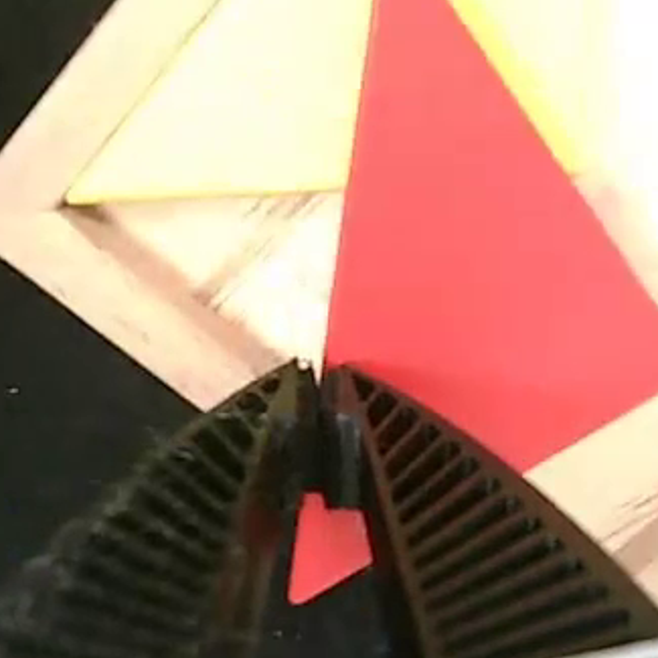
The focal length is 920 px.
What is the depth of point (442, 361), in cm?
13.3
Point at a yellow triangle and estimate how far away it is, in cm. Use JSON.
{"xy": [274, 102], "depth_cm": 12.5}
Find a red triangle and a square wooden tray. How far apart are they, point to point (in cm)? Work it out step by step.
Red triangle: at (474, 245), depth ≈ 12.7 cm
Square wooden tray: at (92, 274), depth ≈ 13.2 cm
Gap across the image ≈ 5.5 cm
Depth gap = 13.2 - 12.7 = 0.5 cm
Total distance = √(gap across the image² + depth gap²) = √(5.5² + 0.5²) = 5.5 cm
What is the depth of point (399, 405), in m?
0.114
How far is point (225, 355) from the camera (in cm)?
13.7
